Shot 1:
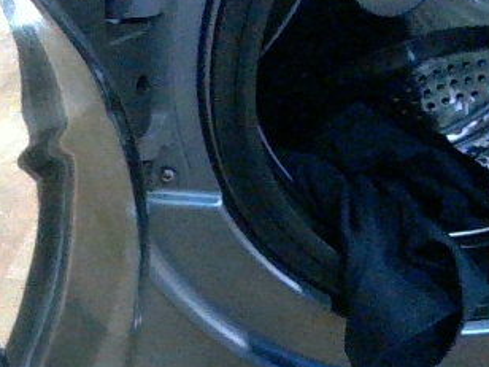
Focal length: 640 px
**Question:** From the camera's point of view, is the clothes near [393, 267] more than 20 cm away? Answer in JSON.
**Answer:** {"answer": true}

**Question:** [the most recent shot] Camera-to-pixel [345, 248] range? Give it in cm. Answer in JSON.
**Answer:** {"answer_cm": 45.5}

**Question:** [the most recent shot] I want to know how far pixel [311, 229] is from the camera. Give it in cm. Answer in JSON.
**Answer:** {"answer_cm": 44.9}

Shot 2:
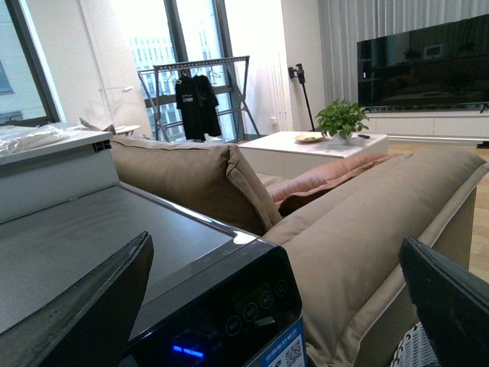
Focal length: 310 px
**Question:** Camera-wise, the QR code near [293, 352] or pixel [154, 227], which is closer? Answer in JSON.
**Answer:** {"answer": "QR code near [293, 352]"}

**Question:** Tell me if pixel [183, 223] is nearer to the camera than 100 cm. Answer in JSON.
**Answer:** {"answer": true}

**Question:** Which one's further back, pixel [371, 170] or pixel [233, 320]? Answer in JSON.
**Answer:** {"answer": "pixel [371, 170]"}

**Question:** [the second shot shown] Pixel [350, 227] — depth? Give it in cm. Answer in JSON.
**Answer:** {"answer_cm": 62.9}

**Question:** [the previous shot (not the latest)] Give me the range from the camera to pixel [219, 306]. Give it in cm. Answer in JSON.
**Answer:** {"answer_cm": 45.7}

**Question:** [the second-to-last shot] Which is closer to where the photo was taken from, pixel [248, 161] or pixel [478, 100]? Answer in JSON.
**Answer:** {"answer": "pixel [248, 161]"}

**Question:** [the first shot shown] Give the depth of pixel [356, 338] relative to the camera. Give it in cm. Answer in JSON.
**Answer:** {"answer_cm": 43.4}

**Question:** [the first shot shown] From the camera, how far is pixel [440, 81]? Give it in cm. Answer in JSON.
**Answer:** {"answer_cm": 84.2}

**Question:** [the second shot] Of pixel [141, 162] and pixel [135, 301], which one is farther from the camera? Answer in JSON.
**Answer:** {"answer": "pixel [141, 162]"}

